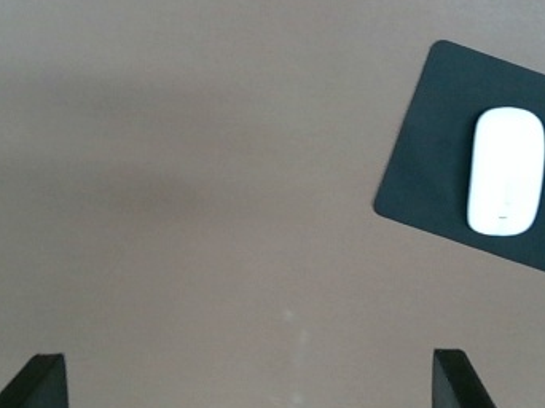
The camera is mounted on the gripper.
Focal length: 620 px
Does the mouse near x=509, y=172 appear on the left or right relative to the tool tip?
right
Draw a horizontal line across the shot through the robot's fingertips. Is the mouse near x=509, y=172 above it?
yes
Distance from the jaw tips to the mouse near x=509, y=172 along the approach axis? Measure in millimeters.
approximately 347 mm
